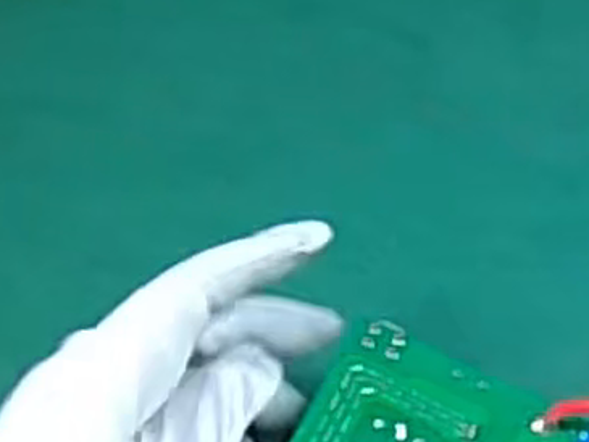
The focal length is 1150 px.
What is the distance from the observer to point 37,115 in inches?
18.49

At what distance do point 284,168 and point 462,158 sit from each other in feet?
0.23

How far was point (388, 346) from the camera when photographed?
1.195ft

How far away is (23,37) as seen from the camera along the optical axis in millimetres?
486

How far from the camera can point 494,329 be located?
0.42 metres

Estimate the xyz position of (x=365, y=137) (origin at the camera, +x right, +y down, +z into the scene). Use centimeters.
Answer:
(2.8, -3.4, 46.9)

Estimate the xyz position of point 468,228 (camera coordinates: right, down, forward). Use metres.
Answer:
(0.066, 0.002, 0.449)

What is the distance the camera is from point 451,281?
0.43m

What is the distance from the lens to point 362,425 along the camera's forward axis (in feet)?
1.15

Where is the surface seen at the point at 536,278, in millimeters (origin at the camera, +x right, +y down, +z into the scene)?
(87, 20, 434)

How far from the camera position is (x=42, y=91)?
475 millimetres

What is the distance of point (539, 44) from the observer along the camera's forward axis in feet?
1.61

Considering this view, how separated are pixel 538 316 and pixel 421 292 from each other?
0.04m

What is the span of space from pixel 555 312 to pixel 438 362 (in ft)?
0.27

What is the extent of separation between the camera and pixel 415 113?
475mm
